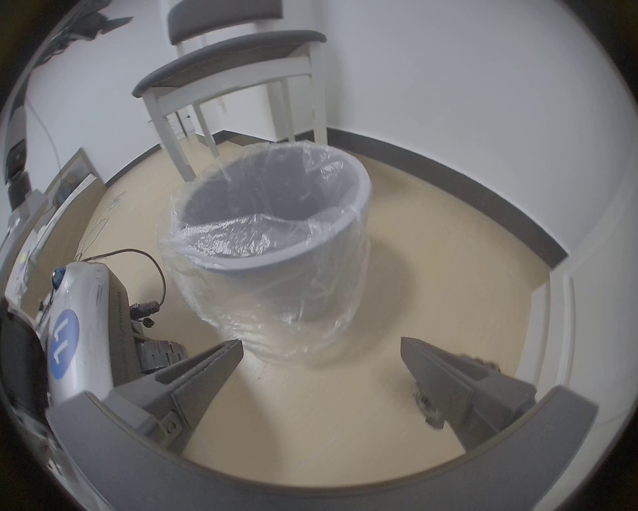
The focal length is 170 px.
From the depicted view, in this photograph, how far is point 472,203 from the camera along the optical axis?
482 millimetres

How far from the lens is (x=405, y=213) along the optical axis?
48.0 centimetres

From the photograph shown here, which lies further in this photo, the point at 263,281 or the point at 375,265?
the point at 375,265

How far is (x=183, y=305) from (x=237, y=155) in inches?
14.55

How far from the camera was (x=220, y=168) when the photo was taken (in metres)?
0.212

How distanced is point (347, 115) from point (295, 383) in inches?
37.16

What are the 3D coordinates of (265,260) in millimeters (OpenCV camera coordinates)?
(-37, 3, 115)

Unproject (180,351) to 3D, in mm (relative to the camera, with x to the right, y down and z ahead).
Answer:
(-253, 174, 237)

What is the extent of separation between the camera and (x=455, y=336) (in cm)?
27.1

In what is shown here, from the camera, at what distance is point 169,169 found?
0.950 metres

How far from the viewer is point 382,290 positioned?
348 millimetres

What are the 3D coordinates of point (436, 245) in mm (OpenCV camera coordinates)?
(315, -29, 403)

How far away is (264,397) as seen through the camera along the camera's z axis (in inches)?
9.51

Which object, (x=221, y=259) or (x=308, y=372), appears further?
(x=308, y=372)

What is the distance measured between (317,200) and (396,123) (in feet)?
1.843

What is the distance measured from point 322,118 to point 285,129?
0.416m

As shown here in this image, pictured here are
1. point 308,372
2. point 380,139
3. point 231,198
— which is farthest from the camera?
point 380,139

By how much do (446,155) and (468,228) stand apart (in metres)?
0.267

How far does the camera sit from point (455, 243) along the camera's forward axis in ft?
1.319

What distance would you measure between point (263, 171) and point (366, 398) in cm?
40.9

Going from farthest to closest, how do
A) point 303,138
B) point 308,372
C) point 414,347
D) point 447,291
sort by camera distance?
1. point 303,138
2. point 447,291
3. point 308,372
4. point 414,347

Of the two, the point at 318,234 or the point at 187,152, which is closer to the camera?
the point at 318,234

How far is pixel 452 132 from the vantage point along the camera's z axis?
1.282 feet
